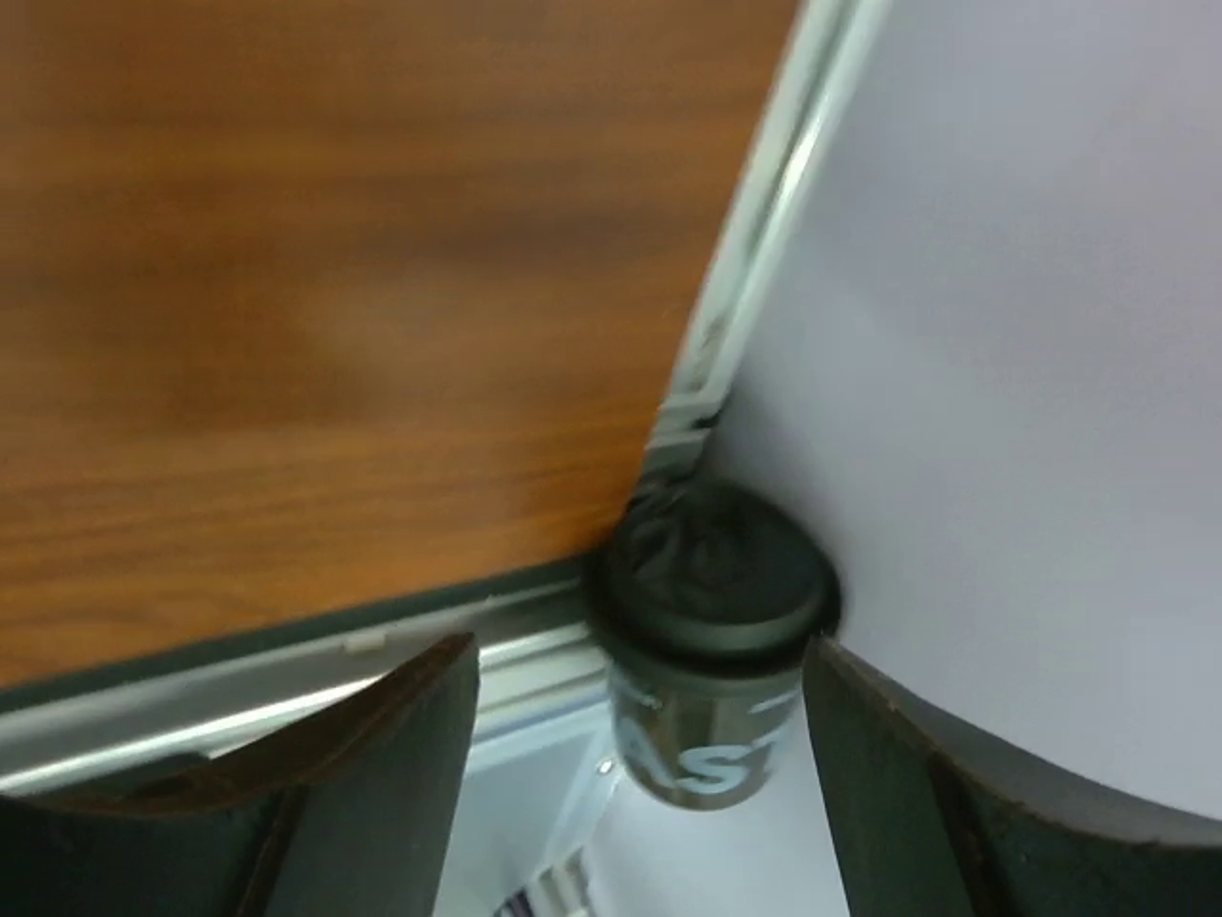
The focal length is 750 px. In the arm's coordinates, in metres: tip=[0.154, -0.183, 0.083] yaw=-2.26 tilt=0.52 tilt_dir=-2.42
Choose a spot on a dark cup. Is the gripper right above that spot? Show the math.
Dark cup: pixel (715, 621)
Going straight down, the gripper lands at: (476, 332)
Error right in the picture ≈ 0.040 m
Error up in the picture ≈ -0.090 m
Picture right, in the arm's axes = (cos(yaw), sin(yaw)) = (cos(-2.26), sin(-2.26)) = (-0.636, -0.772)
Picture up, in the arm's axes = (-sin(yaw), cos(yaw)) = (0.772, -0.636)
Move = error right × picture right + error up × picture up = 0.040 × (-0.636, -0.772) + (-0.090) × (0.772, -0.636) = (-0.095, 0.026) m
Target = tip + move = (0.154, -0.183) + (-0.095, 0.026) = (0.059, -0.157) m
Distance to move = √((-0.095)² + 0.026²) = 0.098 m
Lined up (within 0.02 m)? 0.098 ≥ 0.02, so no
